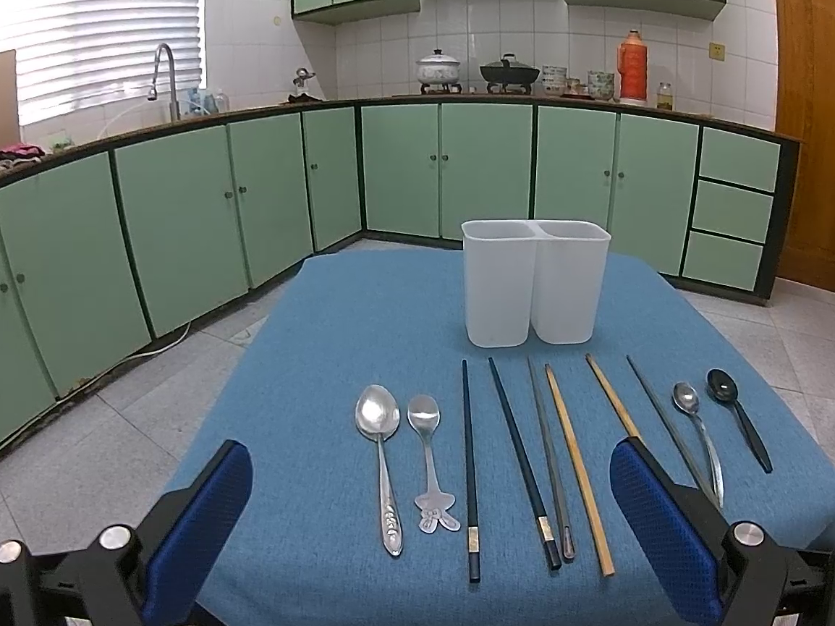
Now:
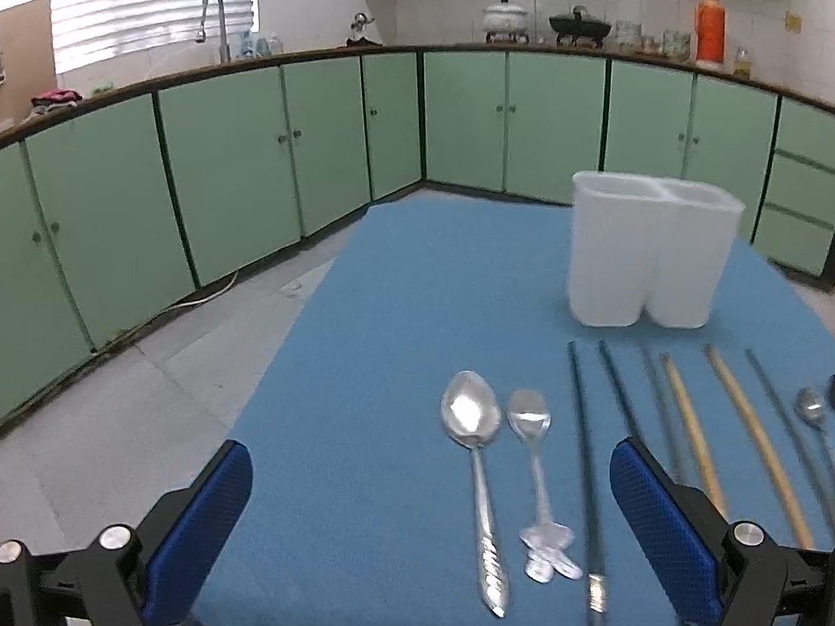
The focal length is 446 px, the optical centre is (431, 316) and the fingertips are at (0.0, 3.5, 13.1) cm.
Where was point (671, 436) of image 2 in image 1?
[545, 427]
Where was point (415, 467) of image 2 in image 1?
[334, 456]
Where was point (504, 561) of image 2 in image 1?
[401, 519]
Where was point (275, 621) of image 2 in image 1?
[230, 571]
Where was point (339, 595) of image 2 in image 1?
[277, 548]
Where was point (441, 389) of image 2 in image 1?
[355, 399]
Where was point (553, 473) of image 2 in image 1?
[441, 456]
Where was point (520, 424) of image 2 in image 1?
[415, 421]
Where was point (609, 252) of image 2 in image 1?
[496, 285]
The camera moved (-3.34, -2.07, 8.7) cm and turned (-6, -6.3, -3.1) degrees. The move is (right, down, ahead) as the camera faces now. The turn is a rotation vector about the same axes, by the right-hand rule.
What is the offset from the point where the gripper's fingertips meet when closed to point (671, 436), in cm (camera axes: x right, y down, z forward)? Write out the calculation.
In image 1: (545, 427)
Lens distortion: too large to triangulate
Depth by eye ≈ 26.4 cm
Right of the camera ≈ 16.4 cm
Down from the camera ≈ 8.2 cm
From the fingertips = (right, down, depth) - fingertips = (16.4, 8.2, 26.4) - (0.0, 3.5, 13.1) = (16.4, 4.7, 13.3) cm
Between the fingers? no
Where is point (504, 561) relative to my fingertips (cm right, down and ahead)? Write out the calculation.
In image 1: (401, 519)
Lens distortion: too large to triangulate
Depth by eye ≈ 20.4 cm
Right of the camera ≈ 3.8 cm
Down from the camera ≈ 12.7 cm
From the fingertips = (right, down, depth) - fingertips = (3.8, 12.7, 20.4) - (0.0, 3.5, 13.1) = (3.8, 9.2, 7.3) cm
Between the fingers? no
